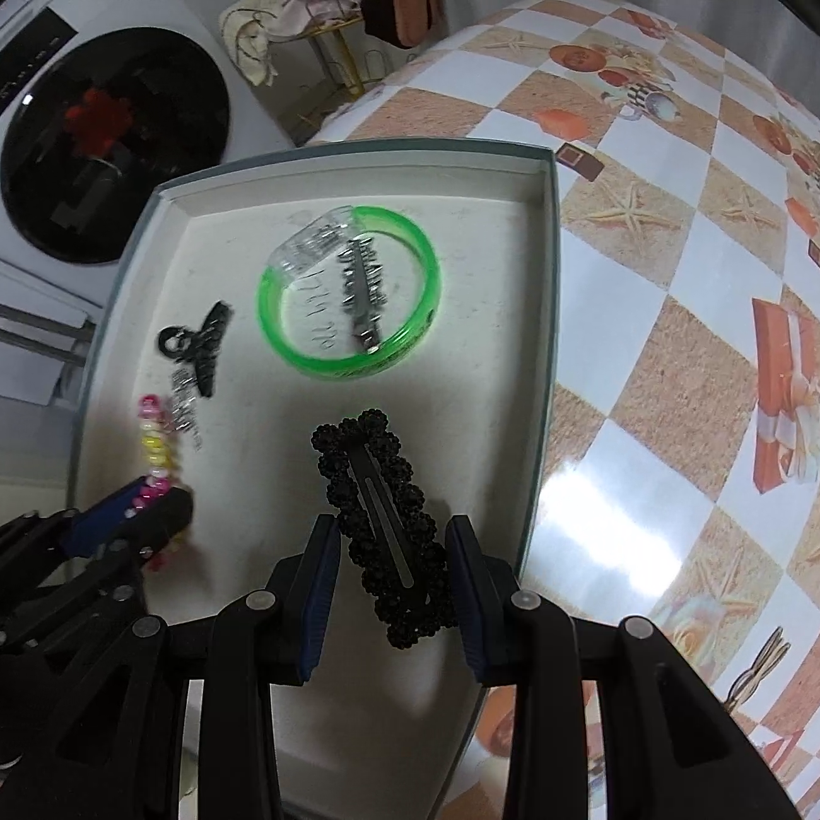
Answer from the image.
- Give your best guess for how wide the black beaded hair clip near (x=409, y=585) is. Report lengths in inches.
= 1.0
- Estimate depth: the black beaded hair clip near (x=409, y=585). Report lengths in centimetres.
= 11.7
